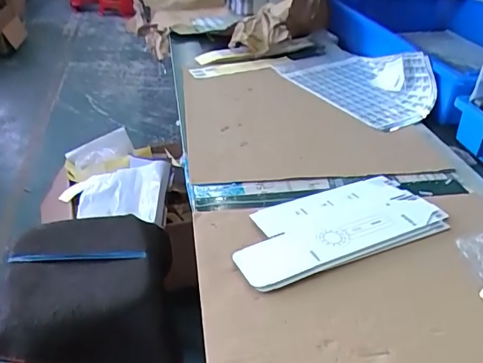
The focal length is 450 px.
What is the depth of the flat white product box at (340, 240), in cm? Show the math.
Endpoints: (233, 261), (420, 197)
Actual size ≈ 25.1 cm
Apparent size = √((420 − 233)² + (261 − 197)²) = 198 px
Distance = focal length × actual size ÷ apparent size = 450 × 25.1 ÷ 198 = 57.0 cm
